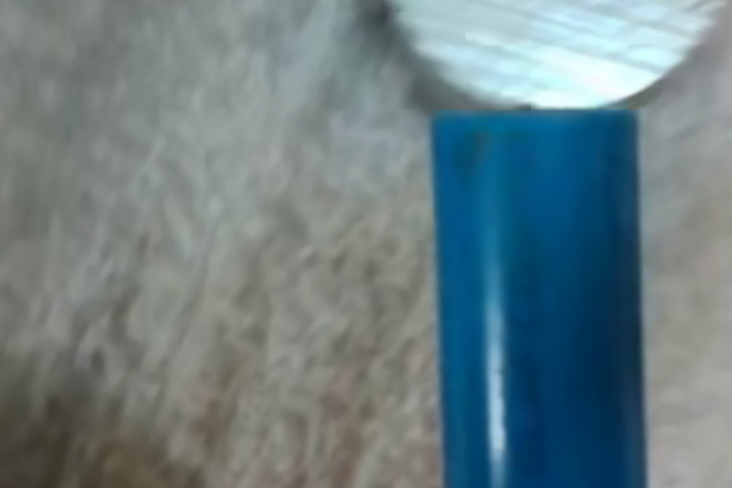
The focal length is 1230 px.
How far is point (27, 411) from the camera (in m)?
0.194
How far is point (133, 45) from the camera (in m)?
0.197
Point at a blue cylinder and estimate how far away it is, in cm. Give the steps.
Position in the image: (535, 188)
Endpoints: (442, 407), (641, 401)
Apparent span = sqrt((641 - 442)^2 + (407 - 401)^2) = 199 px
Actual span ≈ 1.5 cm
Depth = focal length * actual span / apparent span = 1230 * 1.5 / 199 = 9.3 cm
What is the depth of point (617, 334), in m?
0.090
